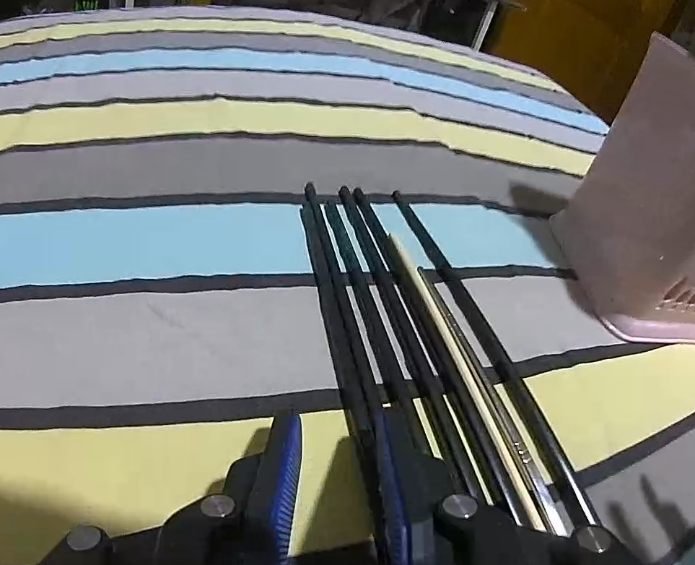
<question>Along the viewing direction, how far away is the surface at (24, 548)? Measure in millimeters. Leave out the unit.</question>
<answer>85</answer>
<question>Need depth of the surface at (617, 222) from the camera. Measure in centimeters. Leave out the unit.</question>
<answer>20.9</answer>
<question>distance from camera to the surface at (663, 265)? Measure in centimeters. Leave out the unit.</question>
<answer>17.9</answer>
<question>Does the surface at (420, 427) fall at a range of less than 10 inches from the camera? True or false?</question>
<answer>True.</answer>
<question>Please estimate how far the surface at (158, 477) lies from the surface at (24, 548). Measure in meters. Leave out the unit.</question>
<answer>0.051</answer>
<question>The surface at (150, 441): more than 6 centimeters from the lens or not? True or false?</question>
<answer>True.</answer>
